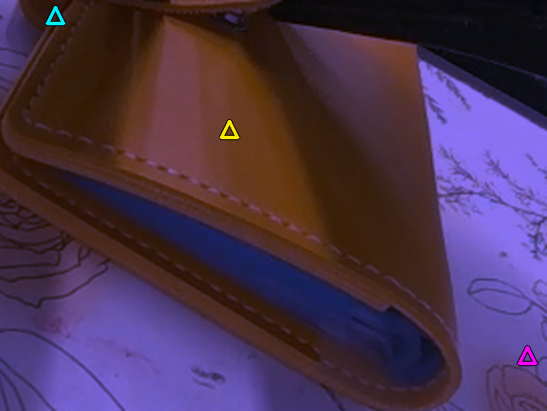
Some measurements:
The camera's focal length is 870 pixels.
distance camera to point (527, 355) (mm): 179
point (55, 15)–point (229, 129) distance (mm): 39
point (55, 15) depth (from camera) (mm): 142
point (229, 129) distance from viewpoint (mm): 129
